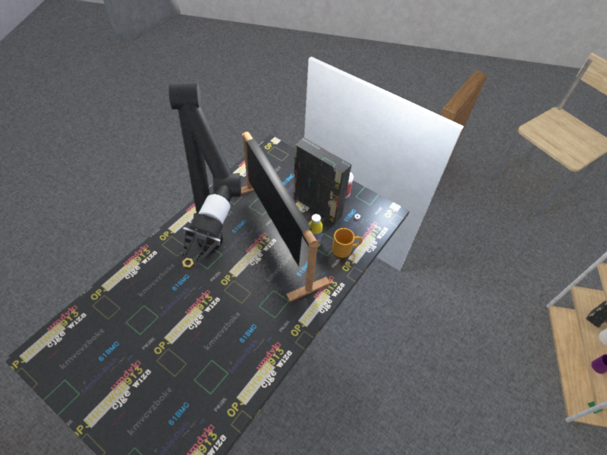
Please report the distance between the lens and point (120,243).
264 cm
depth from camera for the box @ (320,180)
157 cm
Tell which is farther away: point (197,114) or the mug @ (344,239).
the mug @ (344,239)
